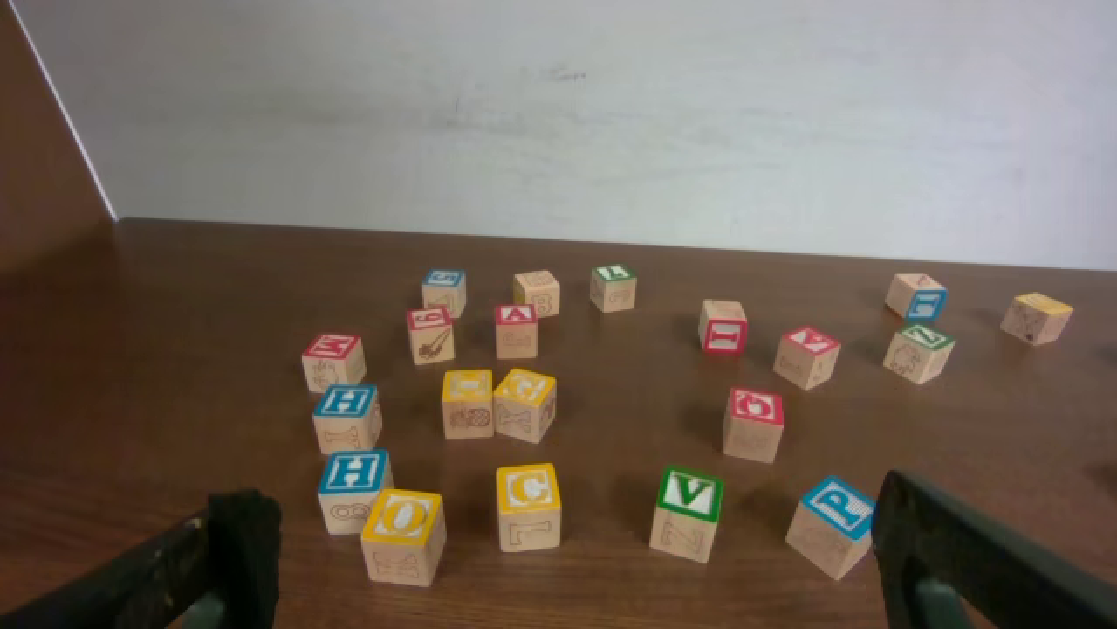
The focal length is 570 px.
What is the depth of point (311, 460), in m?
0.34
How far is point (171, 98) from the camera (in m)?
0.59
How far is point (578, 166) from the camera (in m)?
0.59
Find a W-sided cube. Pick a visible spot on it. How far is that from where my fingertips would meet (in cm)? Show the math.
Where the fingertips would meet: at (554, 516), depth ≈ 9.5 cm
W-sided cube: at (688, 505), depth ≈ 27.6 cm
Ahead = object depth - fingertip depth = 27.6 - 9.5 = 18.1 cm
Right of the fingertips ≈ 6.3 cm
Down from the fingertips ≈ 5.9 cm
Total distance = √(ahead² + right² + down²) = √(18.1² + 6.3² + 5.9²) = 20.1 cm
